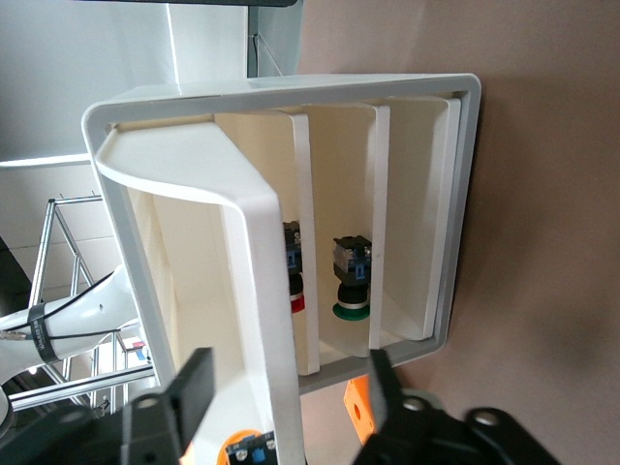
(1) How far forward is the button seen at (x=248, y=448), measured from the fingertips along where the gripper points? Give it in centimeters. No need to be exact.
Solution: 3 cm.
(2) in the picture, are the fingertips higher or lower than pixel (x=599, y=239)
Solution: Lower.
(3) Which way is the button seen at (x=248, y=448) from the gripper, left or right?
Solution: Left.
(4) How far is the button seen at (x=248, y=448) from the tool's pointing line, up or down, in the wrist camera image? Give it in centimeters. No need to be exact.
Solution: 5 cm down.
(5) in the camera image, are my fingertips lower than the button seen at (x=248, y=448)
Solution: No.
